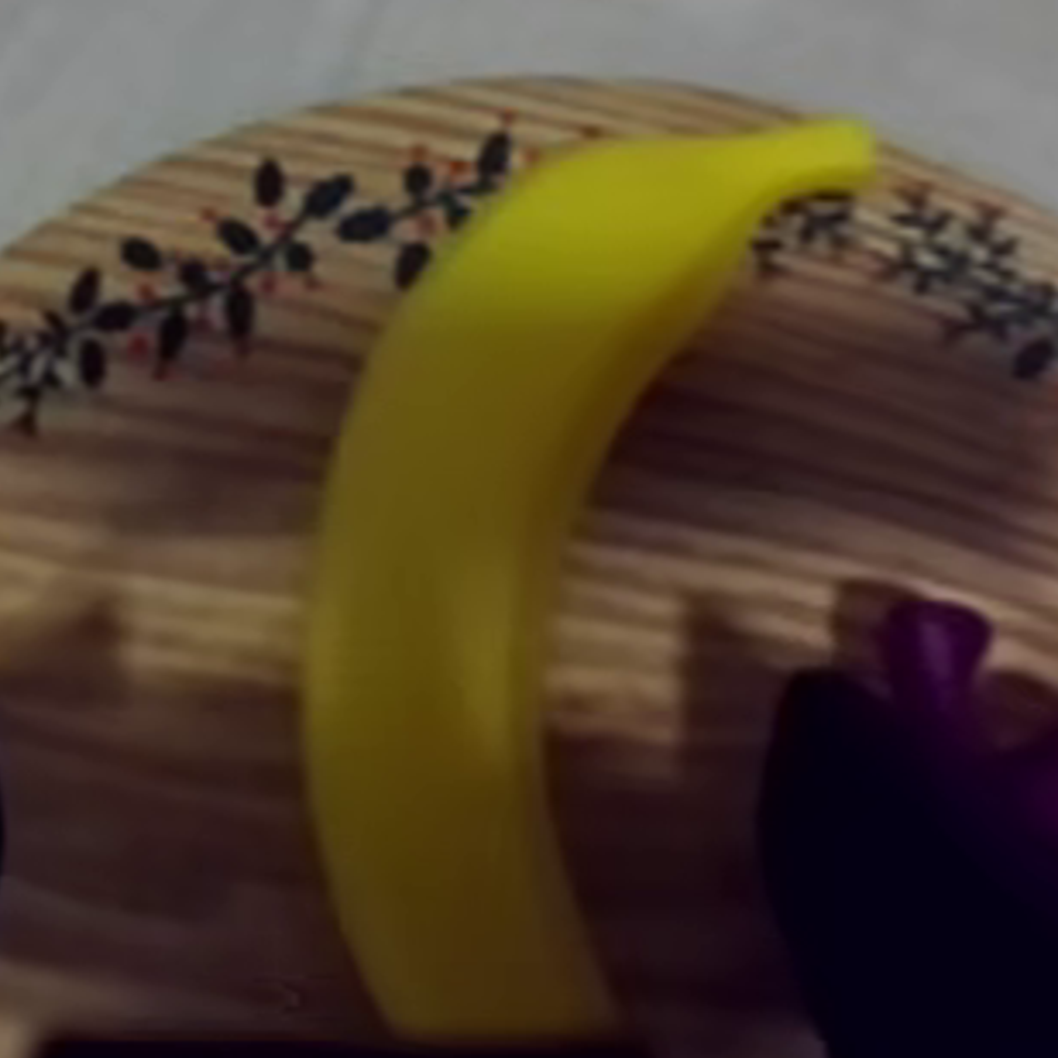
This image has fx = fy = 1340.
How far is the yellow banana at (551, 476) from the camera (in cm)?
18.0
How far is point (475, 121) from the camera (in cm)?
19.8
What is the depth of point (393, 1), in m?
0.216
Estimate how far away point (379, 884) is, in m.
0.164
